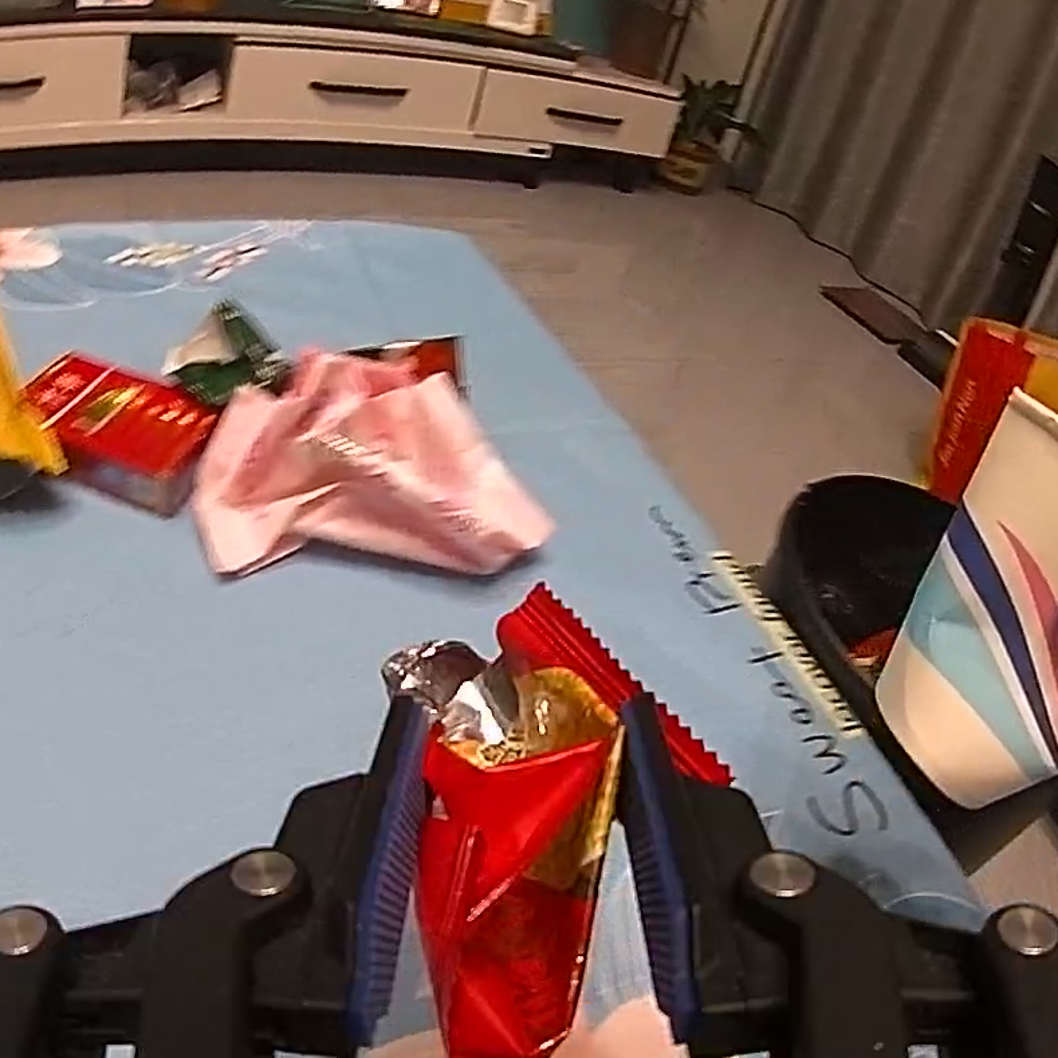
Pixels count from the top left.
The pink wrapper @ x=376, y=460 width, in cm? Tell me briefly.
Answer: The width across the pink wrapper @ x=376, y=460 works out to 7 centimeters.
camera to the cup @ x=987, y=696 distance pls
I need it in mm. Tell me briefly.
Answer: The camera sees the cup @ x=987, y=696 at a depth of 182 millimeters.
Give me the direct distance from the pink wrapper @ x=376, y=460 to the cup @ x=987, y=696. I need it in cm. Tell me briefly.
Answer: The pink wrapper @ x=376, y=460 and the cup @ x=987, y=696 sit about 21 centimeters from each other.
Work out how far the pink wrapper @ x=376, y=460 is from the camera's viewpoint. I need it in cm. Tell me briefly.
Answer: Looking through the camera, the pink wrapper @ x=376, y=460 is about 29 centimeters away.
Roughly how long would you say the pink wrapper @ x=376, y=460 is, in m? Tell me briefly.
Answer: The actual length of the pink wrapper @ x=376, y=460 is close to 0.12 meters.
